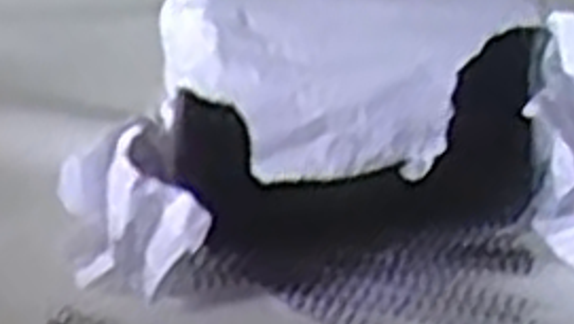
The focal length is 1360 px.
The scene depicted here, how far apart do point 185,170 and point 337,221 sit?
7.5 cm

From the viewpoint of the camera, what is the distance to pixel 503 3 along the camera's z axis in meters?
0.634

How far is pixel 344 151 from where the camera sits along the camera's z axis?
60.1 centimetres

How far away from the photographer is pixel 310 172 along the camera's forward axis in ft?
1.979

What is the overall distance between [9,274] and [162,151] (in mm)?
89

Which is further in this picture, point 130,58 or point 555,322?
point 130,58

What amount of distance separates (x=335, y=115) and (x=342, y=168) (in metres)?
0.025

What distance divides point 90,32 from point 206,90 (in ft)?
0.865

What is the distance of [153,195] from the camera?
58.4 cm

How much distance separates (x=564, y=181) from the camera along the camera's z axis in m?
0.621

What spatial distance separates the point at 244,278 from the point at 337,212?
0.055 m

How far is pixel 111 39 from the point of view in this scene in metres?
0.815

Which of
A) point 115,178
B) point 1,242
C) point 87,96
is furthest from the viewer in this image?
point 87,96

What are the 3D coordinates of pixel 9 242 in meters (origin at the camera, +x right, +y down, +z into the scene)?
(-0.128, 0.037, 0.653)

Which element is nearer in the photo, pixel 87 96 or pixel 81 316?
pixel 81 316

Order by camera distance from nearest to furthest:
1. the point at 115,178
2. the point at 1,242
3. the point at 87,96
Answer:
the point at 115,178 < the point at 1,242 < the point at 87,96

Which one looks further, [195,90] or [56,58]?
[56,58]

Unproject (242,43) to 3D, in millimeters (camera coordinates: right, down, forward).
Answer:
(-20, -53, 614)

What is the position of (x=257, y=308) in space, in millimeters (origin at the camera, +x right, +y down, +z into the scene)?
(-13, 66, 625)

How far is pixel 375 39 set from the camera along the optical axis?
61.5cm

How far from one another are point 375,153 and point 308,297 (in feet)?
0.252

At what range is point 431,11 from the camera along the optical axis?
2.063 feet

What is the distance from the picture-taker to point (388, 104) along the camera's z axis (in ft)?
1.977
